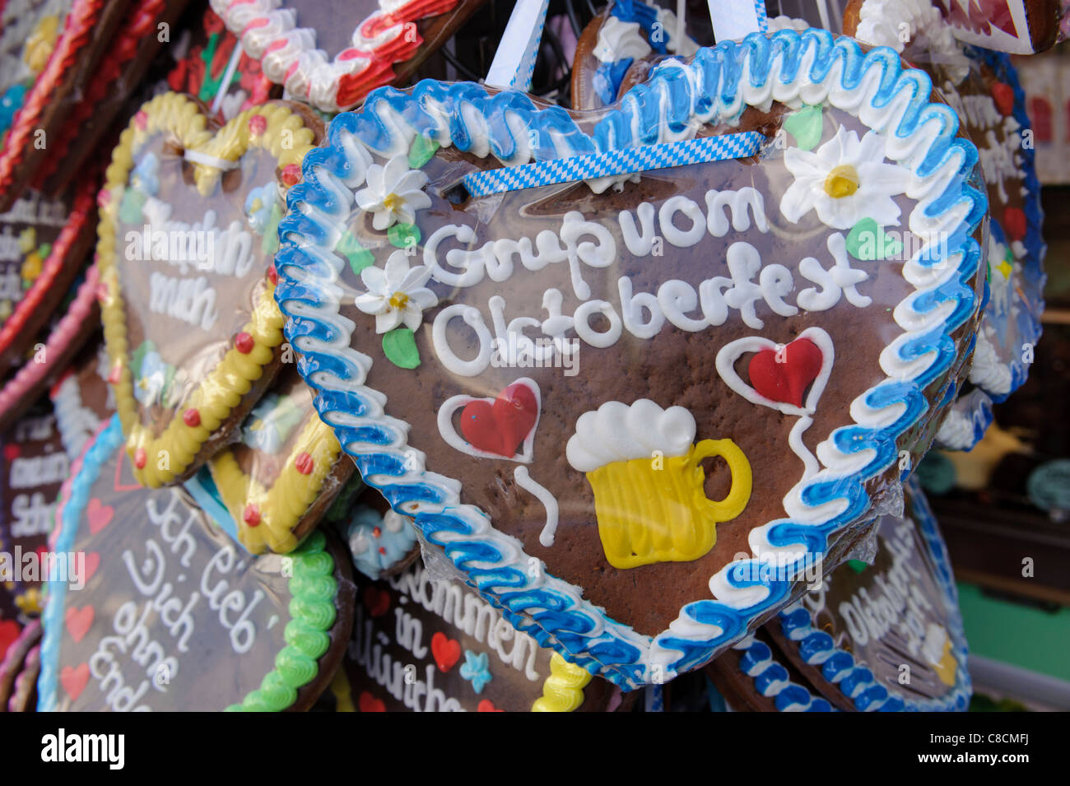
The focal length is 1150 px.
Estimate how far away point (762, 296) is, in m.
0.342
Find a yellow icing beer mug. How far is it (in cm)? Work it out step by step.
Location: (666, 504)
Endpoints: (599, 529), (749, 472)
Size in the image = √((749 - 599)² + (529 - 472)²) = 160 px
True size ≈ 4.9 cm
Depth = focal length · true size / size in the image = 1150 · 4.9 / 160 = 35.2 cm
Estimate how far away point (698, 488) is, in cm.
35.3
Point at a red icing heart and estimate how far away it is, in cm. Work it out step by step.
Location: (501, 420)
Endpoints: (469, 440), (537, 399)
Size in the image = √((537 - 469)² + (440 - 399)²) = 79 px
True size ≈ 2.5 cm
Depth = focal length · true size / size in the image = 1150 · 2.5 / 79 = 36.4 cm
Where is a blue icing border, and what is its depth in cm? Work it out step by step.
Location: (617, 131)
Endpoints: (339, 440), (976, 163)
Size in the image = √((976 - 339)² + (440 - 163)²) = 695 px
True size ≈ 21.3 cm
Depth = focal length · true size / size in the image = 1150 · 21.3 / 695 = 35.2 cm
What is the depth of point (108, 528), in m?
0.543
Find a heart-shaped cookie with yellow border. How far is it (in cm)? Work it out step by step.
Location: (193, 272)
Endpoints: (167, 481), (202, 109)
Size in the image = √((202 - 167)² + (481 - 109)²) = 374 px
True size ≈ 15.4 cm
Depth = focal length · true size / size in the image = 1150 · 15.4 / 374 = 47.4 cm
